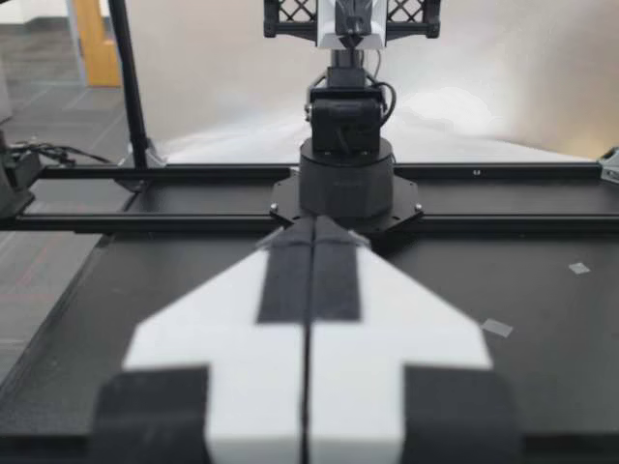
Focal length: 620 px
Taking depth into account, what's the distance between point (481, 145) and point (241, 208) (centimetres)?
42.9 cm.
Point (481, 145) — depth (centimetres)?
103.9 cm.
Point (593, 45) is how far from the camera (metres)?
0.974 m.
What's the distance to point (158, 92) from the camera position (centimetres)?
100.9 cm.
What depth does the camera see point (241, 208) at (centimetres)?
89.8 cm.
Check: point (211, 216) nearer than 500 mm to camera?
No.
